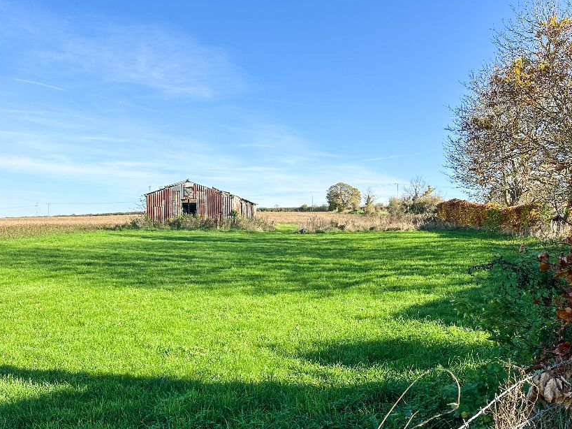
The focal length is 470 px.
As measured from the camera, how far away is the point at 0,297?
410 inches

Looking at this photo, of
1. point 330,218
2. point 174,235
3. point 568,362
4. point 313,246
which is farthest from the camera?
point 330,218

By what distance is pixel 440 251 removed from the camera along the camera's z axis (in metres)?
17.7

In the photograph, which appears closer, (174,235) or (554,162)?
(554,162)

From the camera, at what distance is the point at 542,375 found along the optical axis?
253cm

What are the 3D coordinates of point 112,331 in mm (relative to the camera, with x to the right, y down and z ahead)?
(-2731, 1862, 7414)

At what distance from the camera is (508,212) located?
25736mm

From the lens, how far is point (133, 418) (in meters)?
4.26

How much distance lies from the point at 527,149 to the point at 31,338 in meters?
16.0

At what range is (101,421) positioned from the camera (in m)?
4.18

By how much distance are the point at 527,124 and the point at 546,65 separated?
95.9 inches

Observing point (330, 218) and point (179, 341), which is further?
point (330, 218)

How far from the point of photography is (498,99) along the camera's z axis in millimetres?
19326

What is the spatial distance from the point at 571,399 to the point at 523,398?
242 mm

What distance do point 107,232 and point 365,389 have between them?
3166 cm

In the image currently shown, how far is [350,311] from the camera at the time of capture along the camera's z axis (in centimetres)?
831

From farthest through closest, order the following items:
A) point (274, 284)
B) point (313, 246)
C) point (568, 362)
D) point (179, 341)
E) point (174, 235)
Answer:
point (174, 235)
point (313, 246)
point (274, 284)
point (179, 341)
point (568, 362)

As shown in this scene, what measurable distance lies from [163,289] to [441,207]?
3170cm

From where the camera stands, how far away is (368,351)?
588 cm

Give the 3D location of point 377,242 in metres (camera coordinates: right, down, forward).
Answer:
(4.61, 1.45, 23.11)

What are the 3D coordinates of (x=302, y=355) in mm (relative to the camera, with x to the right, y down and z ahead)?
(211, 1820, 5880)

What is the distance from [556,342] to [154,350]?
5.05 meters

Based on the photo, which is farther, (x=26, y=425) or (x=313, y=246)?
(x=313, y=246)
